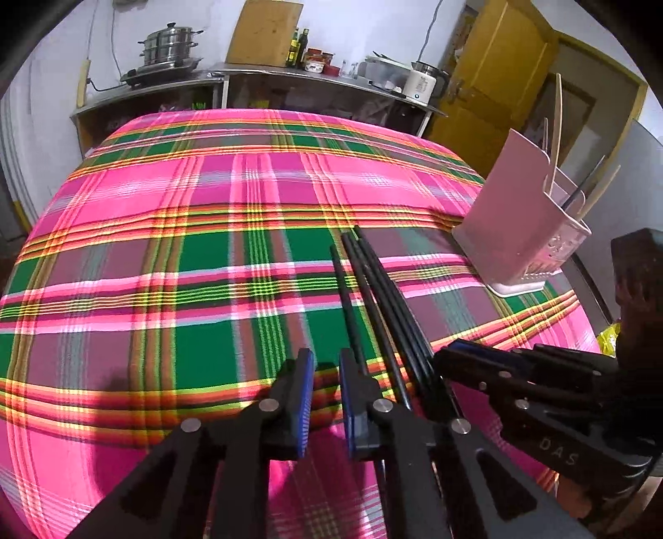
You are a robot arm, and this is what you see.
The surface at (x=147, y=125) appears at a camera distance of 28.5cm.
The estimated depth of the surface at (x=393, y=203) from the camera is 25.3cm.
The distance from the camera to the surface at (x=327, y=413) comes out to 12.2cm.
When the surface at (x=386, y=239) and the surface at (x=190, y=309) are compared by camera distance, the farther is the surface at (x=386, y=239).
